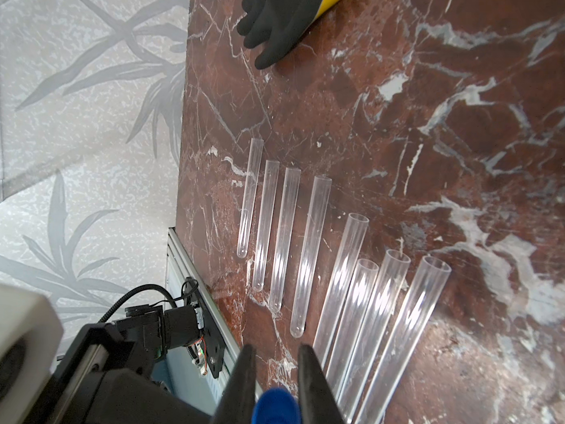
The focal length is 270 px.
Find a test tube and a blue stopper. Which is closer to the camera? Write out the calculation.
Test tube: at (320, 191), depth: about 24.2 cm
Blue stopper: at (277, 410), depth: about 8.2 cm
Depths: 8.2 < 24.2
Closer to the camera: blue stopper
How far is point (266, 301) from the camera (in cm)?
33.2
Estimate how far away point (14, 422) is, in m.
0.07
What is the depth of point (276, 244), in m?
0.31
